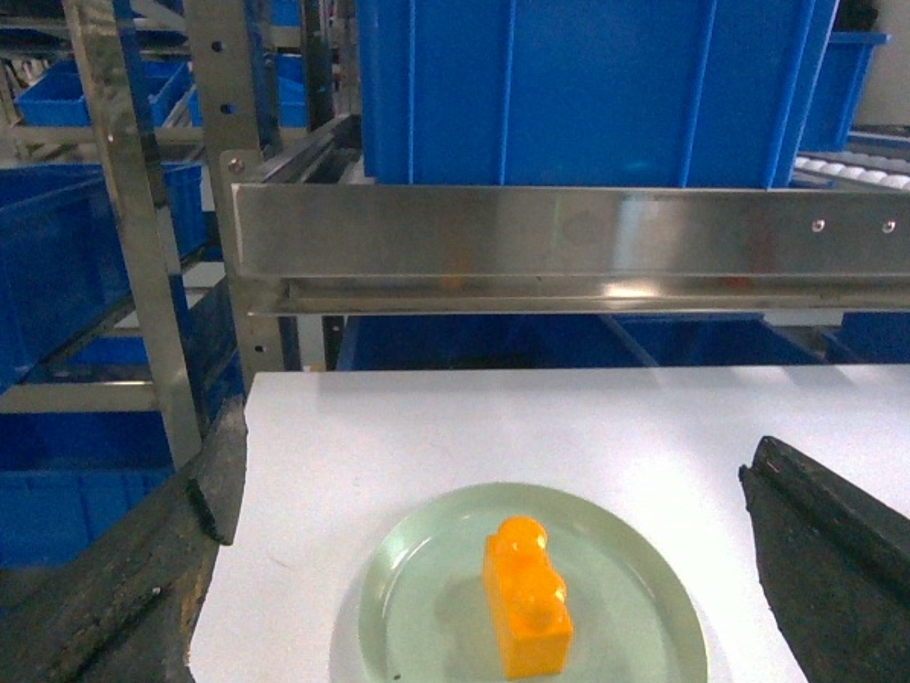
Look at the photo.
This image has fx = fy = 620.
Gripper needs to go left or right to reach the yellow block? right
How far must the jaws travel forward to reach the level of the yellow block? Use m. 0.116m
